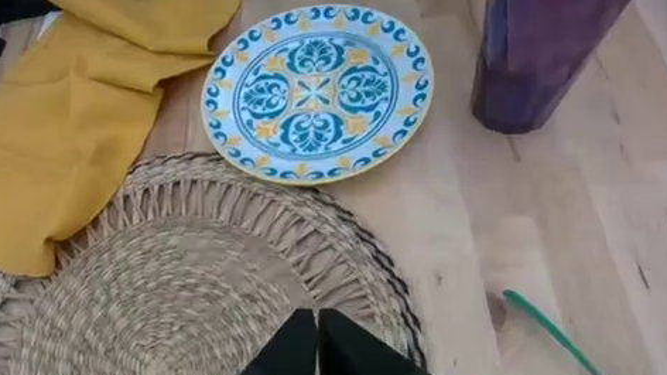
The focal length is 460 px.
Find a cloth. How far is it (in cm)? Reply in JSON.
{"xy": [27, 171], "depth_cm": 44.0}
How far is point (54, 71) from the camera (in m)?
0.499
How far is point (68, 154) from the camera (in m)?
0.436
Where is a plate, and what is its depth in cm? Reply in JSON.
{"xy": [318, 92], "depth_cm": 41.9}
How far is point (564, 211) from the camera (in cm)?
33.2
